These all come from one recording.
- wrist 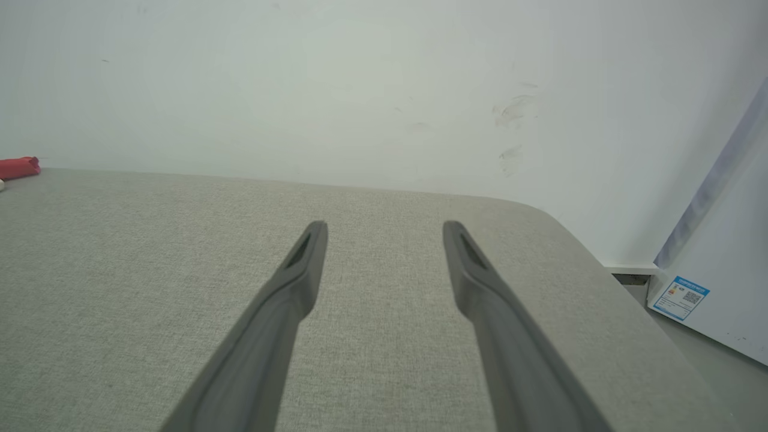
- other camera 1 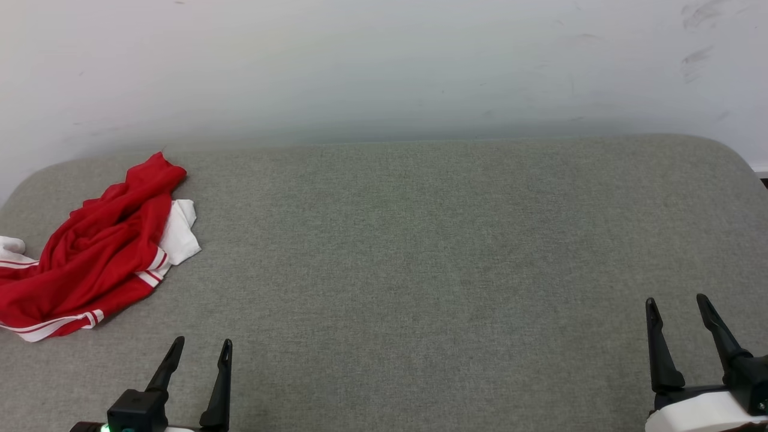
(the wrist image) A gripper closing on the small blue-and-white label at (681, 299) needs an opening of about 3.9 inches.
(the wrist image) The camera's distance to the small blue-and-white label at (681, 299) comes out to 25.9 inches.
